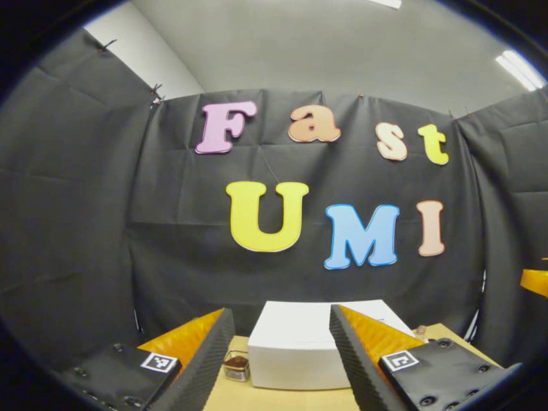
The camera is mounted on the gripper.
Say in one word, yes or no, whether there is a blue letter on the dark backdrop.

Yes

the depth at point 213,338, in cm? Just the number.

9.1

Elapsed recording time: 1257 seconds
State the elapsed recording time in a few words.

1257 seconds

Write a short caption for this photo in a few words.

Robot gripper facing a white box

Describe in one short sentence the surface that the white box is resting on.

The white box rests on a light tan tabletop.

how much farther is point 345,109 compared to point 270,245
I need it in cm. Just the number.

15.8

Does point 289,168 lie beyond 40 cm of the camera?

yes

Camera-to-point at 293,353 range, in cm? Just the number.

38.3

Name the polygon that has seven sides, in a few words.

A heptagon

